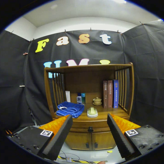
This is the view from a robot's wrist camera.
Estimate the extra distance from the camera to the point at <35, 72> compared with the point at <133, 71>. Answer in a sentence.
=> The depth of the point at <35, 72> exceeds that of the point at <133, 71> by 29.7 inches.
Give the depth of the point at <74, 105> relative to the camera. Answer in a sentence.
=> The point at <74, 105> is at a depth of 21.3 inches.
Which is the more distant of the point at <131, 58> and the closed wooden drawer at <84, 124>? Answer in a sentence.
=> Out of the point at <131, 58> and the closed wooden drawer at <84, 124>, the one further from the camera is the point at <131, 58>.
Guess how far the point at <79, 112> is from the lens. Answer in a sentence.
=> The point at <79, 112> has a depth from the camera of 19.7 inches.
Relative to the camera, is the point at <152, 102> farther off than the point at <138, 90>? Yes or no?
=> No.
